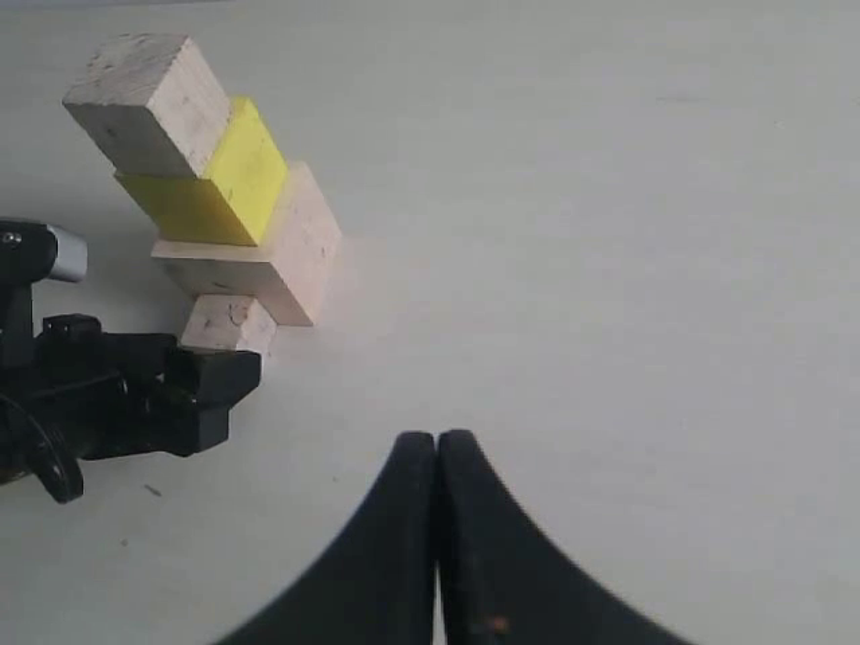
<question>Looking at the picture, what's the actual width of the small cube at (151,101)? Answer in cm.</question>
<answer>Approx. 6.8cm</answer>
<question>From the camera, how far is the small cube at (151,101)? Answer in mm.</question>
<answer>Approx. 303mm</answer>
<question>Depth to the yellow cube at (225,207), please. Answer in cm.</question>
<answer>Approx. 35.8cm</answer>
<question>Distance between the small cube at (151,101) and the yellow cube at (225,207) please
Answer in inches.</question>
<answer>Approx. 2.8in</answer>
